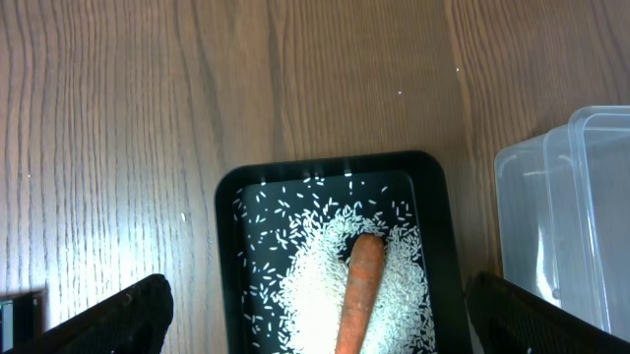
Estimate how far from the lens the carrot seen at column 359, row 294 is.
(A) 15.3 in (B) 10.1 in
(B)
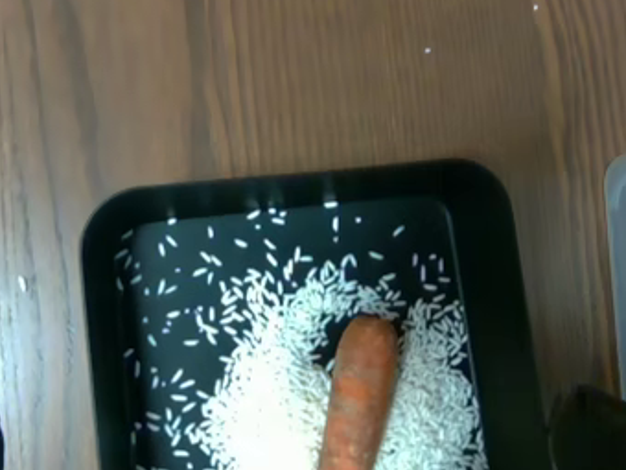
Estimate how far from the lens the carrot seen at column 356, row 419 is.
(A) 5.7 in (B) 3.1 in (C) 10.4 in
(C)
